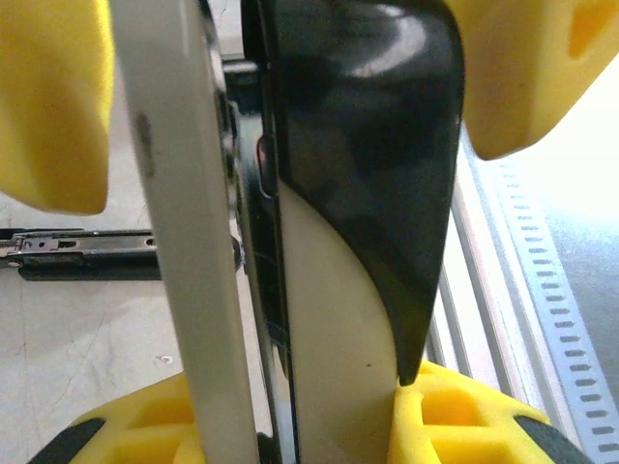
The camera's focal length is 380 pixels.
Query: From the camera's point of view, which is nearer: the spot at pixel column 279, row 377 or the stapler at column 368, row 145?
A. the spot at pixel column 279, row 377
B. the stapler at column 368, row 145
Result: B
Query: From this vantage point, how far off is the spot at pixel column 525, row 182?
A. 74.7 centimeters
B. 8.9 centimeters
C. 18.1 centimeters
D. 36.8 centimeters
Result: D
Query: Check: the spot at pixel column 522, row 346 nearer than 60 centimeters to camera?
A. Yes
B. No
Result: A
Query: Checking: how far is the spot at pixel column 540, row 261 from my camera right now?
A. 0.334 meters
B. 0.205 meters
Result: A
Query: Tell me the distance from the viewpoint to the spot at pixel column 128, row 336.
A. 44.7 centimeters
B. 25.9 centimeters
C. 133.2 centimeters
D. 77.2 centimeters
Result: B
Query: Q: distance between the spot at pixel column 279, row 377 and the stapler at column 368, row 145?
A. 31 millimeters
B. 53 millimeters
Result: B
